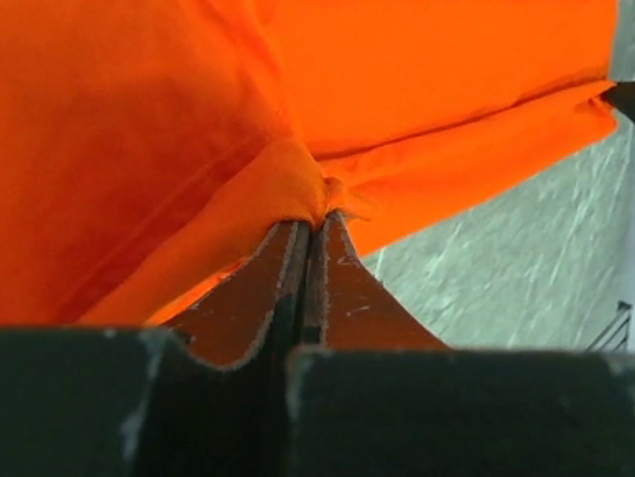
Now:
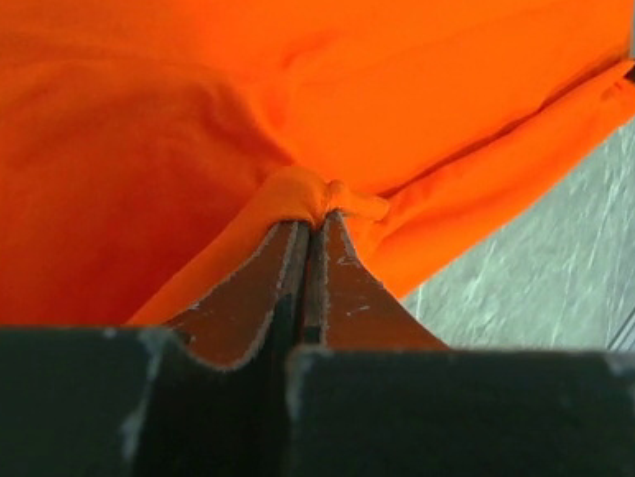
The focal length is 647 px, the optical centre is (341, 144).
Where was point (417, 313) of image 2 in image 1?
[375, 272]
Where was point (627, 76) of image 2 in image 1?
[603, 95]
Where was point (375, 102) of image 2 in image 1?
[359, 36]
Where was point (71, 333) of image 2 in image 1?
on the gripper
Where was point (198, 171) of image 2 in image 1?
[180, 42]
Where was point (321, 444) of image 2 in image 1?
on the gripper
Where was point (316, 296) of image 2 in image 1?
on the gripper
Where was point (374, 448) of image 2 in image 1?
on the gripper
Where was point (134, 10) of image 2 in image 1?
out of view
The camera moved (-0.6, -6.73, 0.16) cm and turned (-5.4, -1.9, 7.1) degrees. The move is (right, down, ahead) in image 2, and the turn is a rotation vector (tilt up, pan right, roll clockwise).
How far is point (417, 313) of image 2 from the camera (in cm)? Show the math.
Same point in image 1: (375, 272)
Lens distortion: small
Corrected for the turn = (375, 272) rotated by (5.4, 1.9, -7.1) degrees = (408, 204)
Parallax in y = 204 - 313 = -109 px
Pixels from centre = 204 - 144 = 60 px
Depth = (focal length * move down - pixels from centre * move ahead) / parallax = (647 * (-6.73) - 60 * 0.16) / (-109) = (-4354.31 - 9.6) / (-109) = -4363.91 / (-109) = 40.0 cm
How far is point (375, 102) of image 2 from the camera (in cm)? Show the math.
Same point in image 1: (359, 36)
Lens distortion: small
Corrected for the turn = (359, 36) rotated by (5.4, 1.9, -7.1) degrees = (363, -31)
Parallax in y = -31 - 102 = -133 px
Pixels from centre = -31 - 144 = -175 px
Depth = (focal length * move down - pixels from centre * move ahead) / parallax = (647 * (-6.73) - (-175) * 0.16) / (-133) = (-4354.31 - (-28)) / (-133) = -4326.31 / (-133) = 32.5 cm
